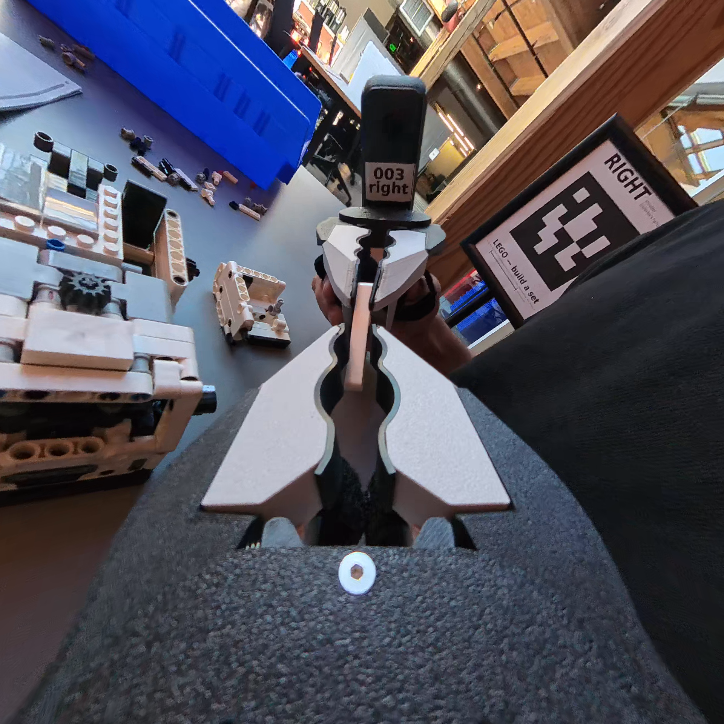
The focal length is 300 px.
<question>Range to pixel (43, 618)? Tell me briefly.</question>
<answer>Approximately 10.1cm.</answer>
<question>Distance of pixel (637, 252) from camera < 20cm? Reply YES or NO.</question>
<answer>NO</answer>
<question>Estimate the real-world distance between pixel (43, 618) and pixel (0, 551). Tell me briefly.</question>
<answer>That's roughly 2.7cm.</answer>
<question>which is nearer, pixel (391, 299) or pixel (152, 164)
Tell me briefly.</question>
<answer>That's pixel (391, 299).</answer>
<question>dist pixel (241, 519) to pixel (391, 299)? Tell me briefly.</question>
<answer>11.8cm or so.</answer>
<question>In terms of distance from the camera, does pixel (42, 95) exceed pixel (0, 551)? Reply YES or NO.</question>
<answer>YES</answer>
